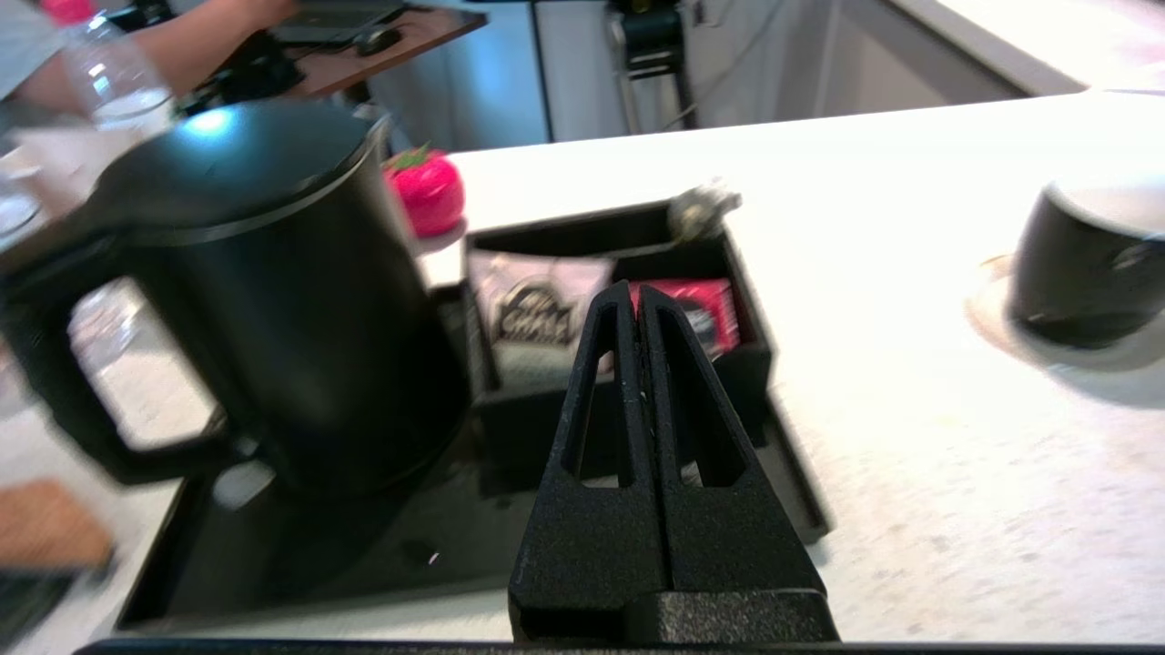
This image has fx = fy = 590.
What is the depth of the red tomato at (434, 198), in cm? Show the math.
Actual size ≈ 7.8 cm
Opposite edges: (406, 152), (452, 228)
Size in the image = √((452 - 406)² + (228 - 152)²) = 89 px
Depth = focal length · actual size / size in the image = 590 · 7.8 / 89 = 51.7 cm
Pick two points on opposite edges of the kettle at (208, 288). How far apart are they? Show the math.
Actual size ≈ 19.2 cm
Opposite edges: (152, 139), (283, 485)
Size in the image = √((283 - 152)² + (485 - 139)²) = 370 px
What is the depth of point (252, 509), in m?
0.343
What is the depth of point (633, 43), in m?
1.337
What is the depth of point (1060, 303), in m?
0.364
